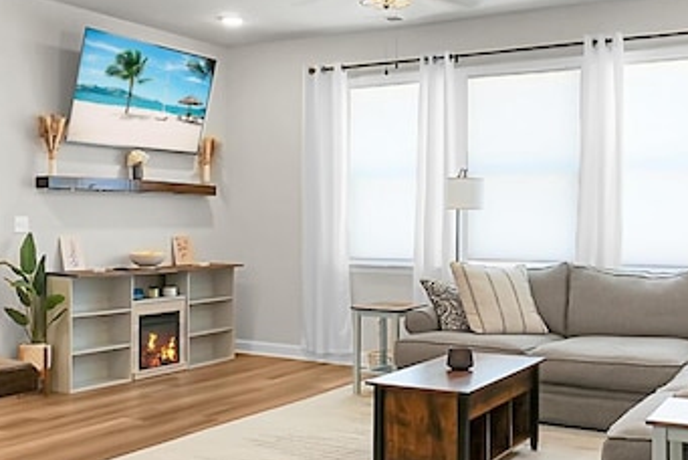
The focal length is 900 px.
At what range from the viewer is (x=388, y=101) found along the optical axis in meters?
7.36

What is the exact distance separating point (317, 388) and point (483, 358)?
191 centimetres

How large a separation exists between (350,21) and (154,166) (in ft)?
6.59

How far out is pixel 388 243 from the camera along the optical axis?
737 cm

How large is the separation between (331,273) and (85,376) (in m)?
2.12

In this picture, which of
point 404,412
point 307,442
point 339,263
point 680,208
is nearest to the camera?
point 404,412

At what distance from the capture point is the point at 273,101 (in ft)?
26.0

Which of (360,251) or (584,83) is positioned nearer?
(584,83)

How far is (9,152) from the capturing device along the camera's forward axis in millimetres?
6232

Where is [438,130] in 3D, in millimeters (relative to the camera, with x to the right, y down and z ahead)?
(736, -773, 6919)

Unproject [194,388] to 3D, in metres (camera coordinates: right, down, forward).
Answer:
(-1.06, 1.13, 6.40)

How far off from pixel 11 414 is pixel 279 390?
1779 millimetres

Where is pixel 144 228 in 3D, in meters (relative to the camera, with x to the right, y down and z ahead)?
(-1.64, -0.01, 7.36)

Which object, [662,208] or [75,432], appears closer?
[75,432]

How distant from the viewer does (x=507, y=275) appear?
240 inches

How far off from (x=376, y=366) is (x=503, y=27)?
275 cm

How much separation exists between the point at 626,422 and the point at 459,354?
1.12 metres

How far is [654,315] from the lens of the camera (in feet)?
18.7

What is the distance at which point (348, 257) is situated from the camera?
294 inches

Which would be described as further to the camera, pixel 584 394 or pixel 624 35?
pixel 624 35

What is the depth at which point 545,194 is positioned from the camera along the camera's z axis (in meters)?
6.63

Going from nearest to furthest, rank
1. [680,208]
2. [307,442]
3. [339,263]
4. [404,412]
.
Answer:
[404,412], [307,442], [680,208], [339,263]

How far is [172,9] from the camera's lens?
6.69 m
